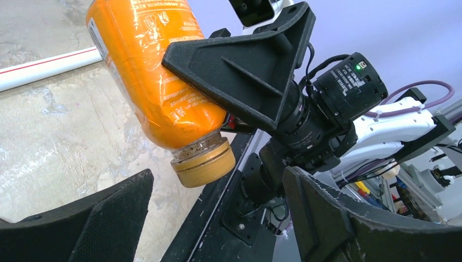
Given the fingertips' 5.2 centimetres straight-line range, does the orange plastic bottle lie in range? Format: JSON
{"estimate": false}
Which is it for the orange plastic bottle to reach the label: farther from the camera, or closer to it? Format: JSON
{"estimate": "farther"}
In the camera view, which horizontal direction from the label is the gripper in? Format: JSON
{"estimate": "left"}
